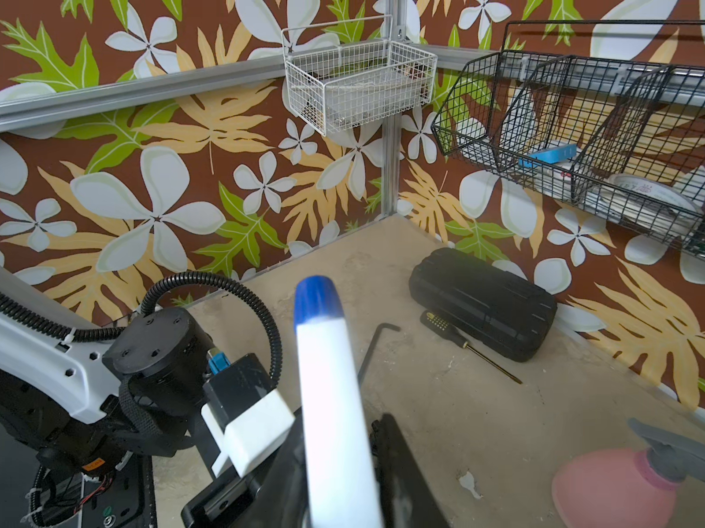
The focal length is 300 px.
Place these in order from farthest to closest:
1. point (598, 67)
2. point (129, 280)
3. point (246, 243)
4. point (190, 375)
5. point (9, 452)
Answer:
point (246, 243)
point (129, 280)
point (9, 452)
point (598, 67)
point (190, 375)

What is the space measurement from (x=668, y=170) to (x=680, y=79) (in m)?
0.107

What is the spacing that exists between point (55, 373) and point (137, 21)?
0.483 meters

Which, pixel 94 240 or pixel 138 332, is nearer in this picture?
pixel 138 332

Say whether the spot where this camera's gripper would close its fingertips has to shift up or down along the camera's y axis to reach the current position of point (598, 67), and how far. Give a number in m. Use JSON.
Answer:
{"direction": "up", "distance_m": 0.289}

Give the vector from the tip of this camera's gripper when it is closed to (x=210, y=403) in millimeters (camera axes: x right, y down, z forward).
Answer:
(-73, 19, 61)

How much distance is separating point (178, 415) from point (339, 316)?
22.1cm

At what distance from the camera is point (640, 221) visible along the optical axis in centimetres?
32.0

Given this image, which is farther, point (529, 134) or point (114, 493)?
point (529, 134)

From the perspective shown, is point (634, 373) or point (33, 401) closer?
point (33, 401)

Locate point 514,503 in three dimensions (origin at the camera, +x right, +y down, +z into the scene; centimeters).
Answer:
(20.9, 28.9, 39.2)

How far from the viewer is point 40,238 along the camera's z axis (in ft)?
1.628

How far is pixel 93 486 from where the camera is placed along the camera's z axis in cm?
40.7

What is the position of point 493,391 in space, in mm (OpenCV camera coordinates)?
(231, 196, 499)

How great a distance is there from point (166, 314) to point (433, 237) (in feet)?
2.328

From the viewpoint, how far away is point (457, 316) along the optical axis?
1.840ft

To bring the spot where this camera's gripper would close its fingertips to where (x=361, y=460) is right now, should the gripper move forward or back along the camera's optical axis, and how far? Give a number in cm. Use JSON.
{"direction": "back", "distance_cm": 3.4}

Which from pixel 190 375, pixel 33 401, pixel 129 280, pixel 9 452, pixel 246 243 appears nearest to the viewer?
pixel 190 375

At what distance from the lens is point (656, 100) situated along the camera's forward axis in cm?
36.6

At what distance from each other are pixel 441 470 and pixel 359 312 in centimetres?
29.6

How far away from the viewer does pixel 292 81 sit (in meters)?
0.561

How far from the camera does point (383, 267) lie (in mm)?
731

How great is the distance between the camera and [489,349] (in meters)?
0.553

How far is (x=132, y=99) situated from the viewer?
18.02 inches

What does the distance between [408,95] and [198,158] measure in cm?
43.4

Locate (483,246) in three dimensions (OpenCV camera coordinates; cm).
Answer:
(30.8, -3.8, 71.4)

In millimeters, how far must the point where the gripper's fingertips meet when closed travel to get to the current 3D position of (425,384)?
458
